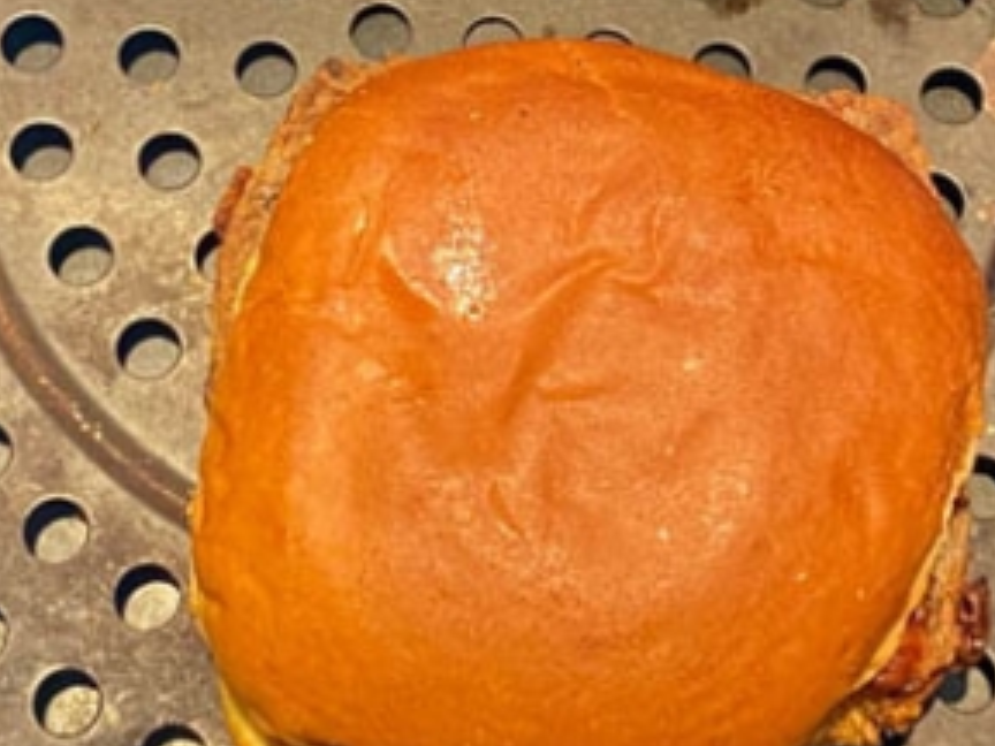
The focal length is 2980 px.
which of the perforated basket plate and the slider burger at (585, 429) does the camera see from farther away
perforated basket plate
